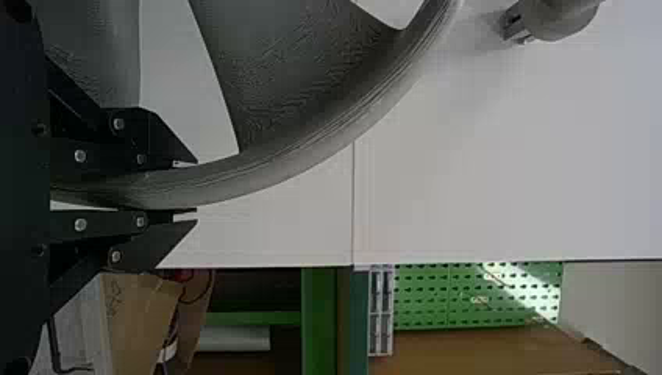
Locate the grey wheel and estimate the distance from the camera (millimeters).
[313, 144], 115 mm

